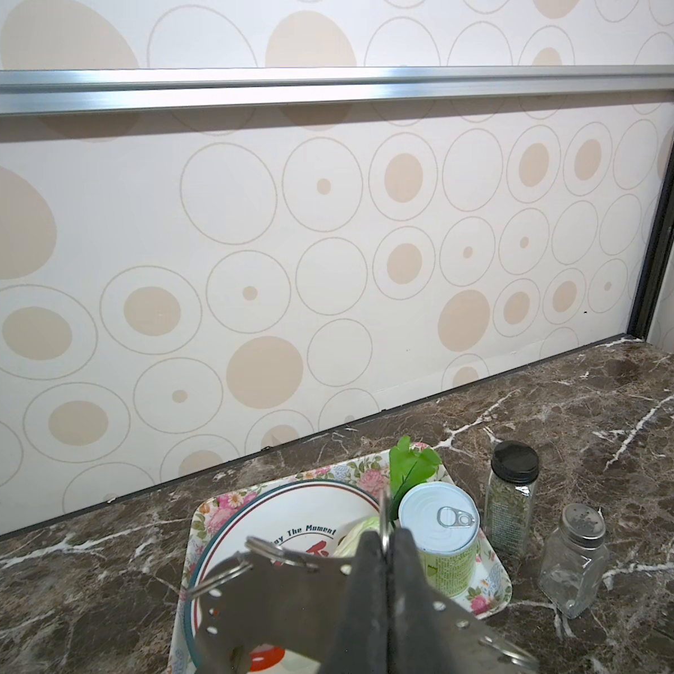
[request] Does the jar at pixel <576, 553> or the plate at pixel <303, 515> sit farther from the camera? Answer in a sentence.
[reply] That's the plate.
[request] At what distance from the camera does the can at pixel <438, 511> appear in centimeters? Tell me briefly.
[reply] 35.7 centimetres or so.
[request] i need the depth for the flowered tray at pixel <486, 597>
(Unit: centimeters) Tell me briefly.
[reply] Roughly 34.8 centimetres.
